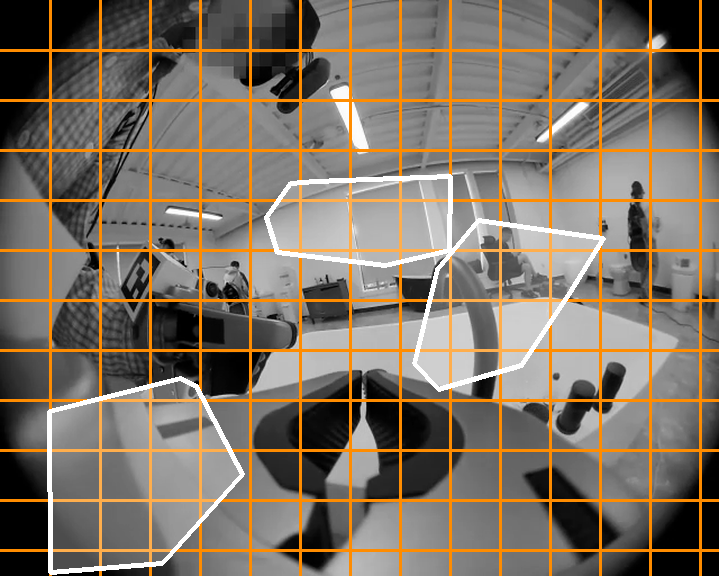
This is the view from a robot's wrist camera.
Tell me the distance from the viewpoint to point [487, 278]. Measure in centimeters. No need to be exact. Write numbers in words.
Three hundred centimetres
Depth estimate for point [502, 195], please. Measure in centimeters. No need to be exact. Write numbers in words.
Two hundred seventy-seven centimetres
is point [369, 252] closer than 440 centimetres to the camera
Yep
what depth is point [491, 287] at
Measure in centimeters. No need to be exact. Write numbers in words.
Two hundred ninety-nine centimetres
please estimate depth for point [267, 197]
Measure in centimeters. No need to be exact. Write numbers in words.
Three hundred twenty-four centimetres
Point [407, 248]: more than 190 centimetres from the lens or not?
Yep
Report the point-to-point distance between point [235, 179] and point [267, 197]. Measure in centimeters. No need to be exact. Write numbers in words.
One hundred centimetres
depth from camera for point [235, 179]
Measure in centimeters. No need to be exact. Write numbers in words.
Two hundred twenty-six centimetres
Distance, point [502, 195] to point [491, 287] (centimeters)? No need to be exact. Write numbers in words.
Two hundred five centimetres
